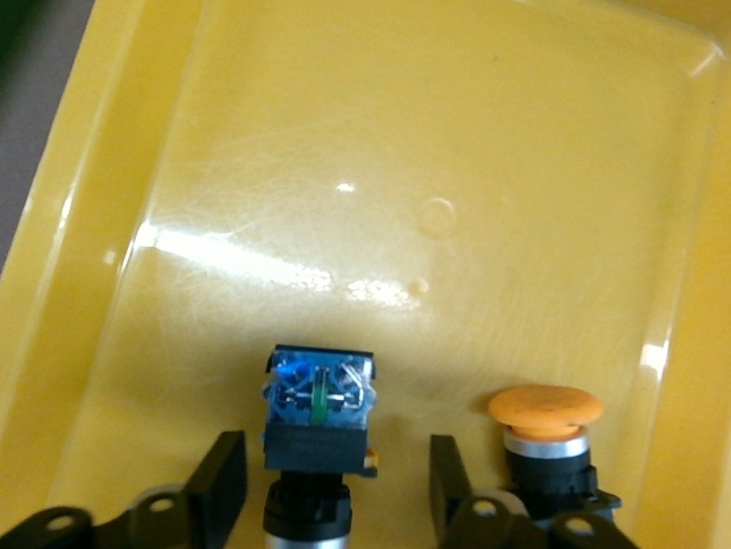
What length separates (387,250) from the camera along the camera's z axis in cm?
19.9

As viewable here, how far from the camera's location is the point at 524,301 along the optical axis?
204mm

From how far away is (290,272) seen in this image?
193 millimetres

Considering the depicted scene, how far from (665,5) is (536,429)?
188mm

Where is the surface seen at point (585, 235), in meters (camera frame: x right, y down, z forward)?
(0.091, -0.016, 0.209)

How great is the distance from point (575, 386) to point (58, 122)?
20.9cm

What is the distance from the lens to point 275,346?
7.45 inches

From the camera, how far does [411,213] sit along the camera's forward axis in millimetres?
201

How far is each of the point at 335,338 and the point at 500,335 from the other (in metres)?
0.065

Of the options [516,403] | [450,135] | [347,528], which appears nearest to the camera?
[347,528]

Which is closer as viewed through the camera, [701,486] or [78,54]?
[78,54]

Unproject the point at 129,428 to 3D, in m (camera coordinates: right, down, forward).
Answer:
(-0.084, 0.055, 0.182)

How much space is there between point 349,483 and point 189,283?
0.312 feet

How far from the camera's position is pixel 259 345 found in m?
0.190

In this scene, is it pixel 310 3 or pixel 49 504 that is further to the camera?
pixel 310 3

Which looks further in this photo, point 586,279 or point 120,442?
point 586,279

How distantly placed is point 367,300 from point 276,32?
111mm

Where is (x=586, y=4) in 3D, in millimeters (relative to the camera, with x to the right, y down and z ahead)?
(96, -117, 218)

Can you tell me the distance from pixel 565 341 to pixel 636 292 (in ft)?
0.125

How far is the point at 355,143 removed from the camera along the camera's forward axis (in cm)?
20.1

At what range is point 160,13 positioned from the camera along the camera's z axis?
0.584 ft

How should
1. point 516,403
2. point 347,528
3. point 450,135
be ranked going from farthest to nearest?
point 450,135 > point 516,403 > point 347,528

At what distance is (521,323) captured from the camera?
0.203 m
